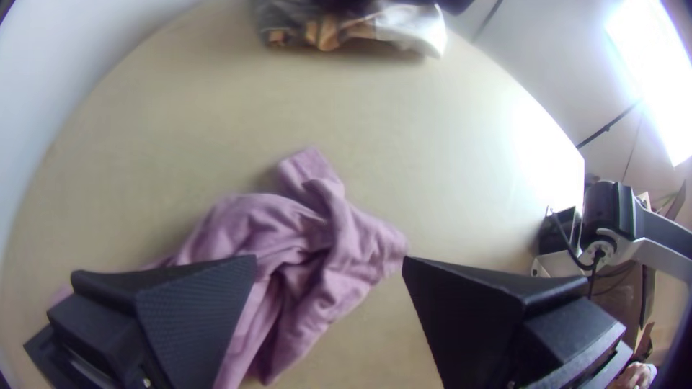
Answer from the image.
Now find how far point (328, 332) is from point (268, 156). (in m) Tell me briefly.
My estimate is 0.162 m.

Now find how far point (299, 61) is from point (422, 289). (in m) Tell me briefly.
My estimate is 0.274 m.

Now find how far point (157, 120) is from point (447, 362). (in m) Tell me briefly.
My estimate is 0.321 m.

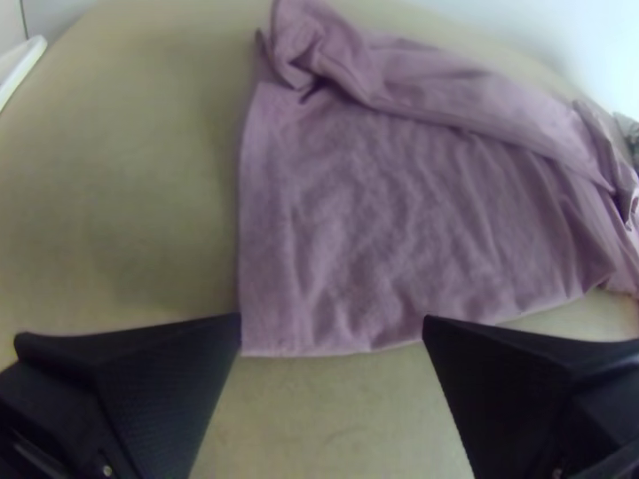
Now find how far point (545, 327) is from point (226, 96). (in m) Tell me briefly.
My estimate is 0.261 m.

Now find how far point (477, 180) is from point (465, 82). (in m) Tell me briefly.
My estimate is 0.112 m.

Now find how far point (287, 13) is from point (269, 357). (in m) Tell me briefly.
My estimate is 0.181 m.

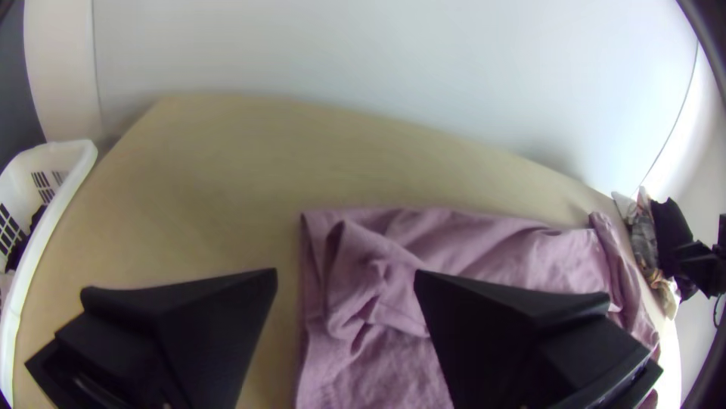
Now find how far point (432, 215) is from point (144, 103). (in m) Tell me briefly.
My estimate is 0.630 m.

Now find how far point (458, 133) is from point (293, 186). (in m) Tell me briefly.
My estimate is 0.417 m.

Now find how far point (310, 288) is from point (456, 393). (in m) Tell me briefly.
My estimate is 0.116 m.

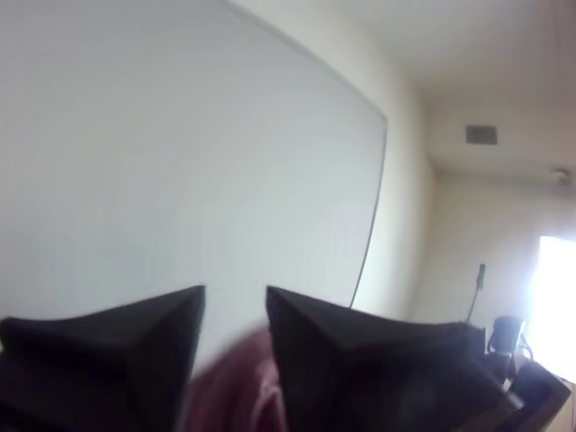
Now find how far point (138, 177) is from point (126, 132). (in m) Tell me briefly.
My estimate is 0.113 m.

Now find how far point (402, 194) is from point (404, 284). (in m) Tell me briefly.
My estimate is 0.606 m.

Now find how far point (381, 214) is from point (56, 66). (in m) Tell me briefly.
My estimate is 1.398 m.

